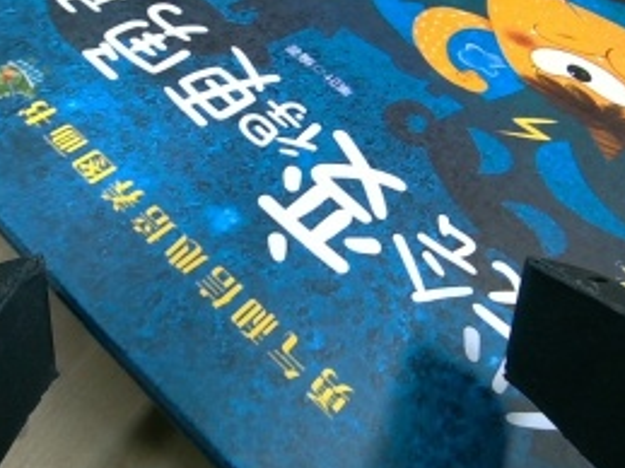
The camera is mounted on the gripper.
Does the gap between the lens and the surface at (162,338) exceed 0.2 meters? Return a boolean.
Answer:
False
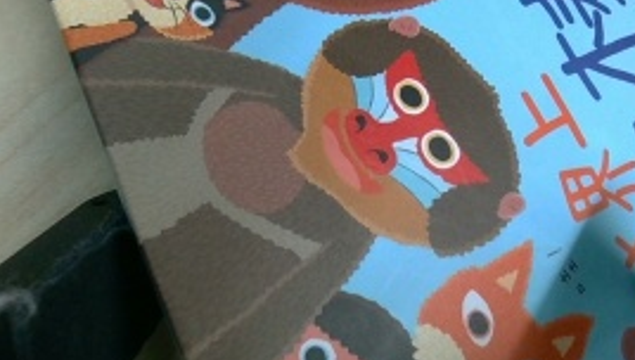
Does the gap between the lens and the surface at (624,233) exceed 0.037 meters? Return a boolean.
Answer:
True
